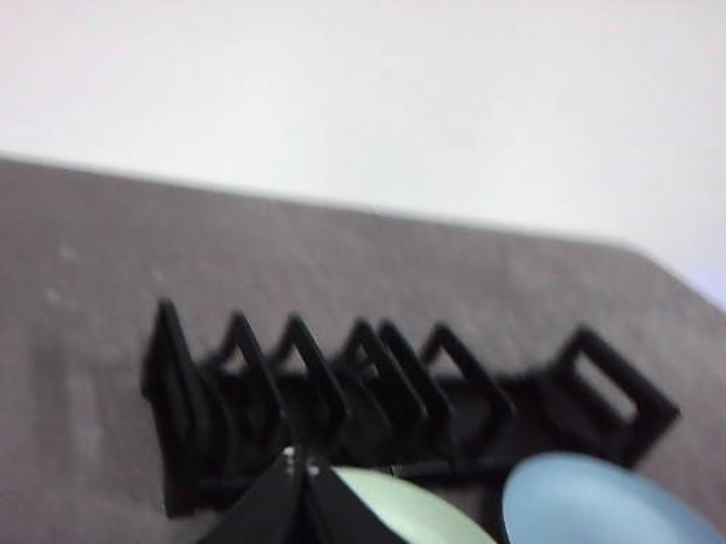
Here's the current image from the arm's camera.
From the wrist cam's point of view, where is the green plate at 418,531 relative to the gripper's aim, horizontally and vertically, in centimetres? Use a full sentence.
In the wrist camera view, aligning the jaws with the green plate at 418,531 takes a move of 7.6 centimetres to the right and 19.1 centimetres down.

What is the fingertip distance to the blue plate at 616,531, in centimetres? Use a full sentence.
The separation between the fingertips and the blue plate at 616,531 measures 42.6 centimetres.

Left/right offset of the rack at 404,405 with respect to the end effector, in centimetres? Use a full sentence.
With respect to the gripper tips, the lateral displacement of the rack at 404,405 is 6.8 centimetres to the right.

Along the approach axis only, how far from the fingertips to the green plate at 418,531, in centimetres? Use a full sentence.
In the gripper's forward direction, the gap from the tips to the green plate at 418,531 measures 23.3 centimetres.

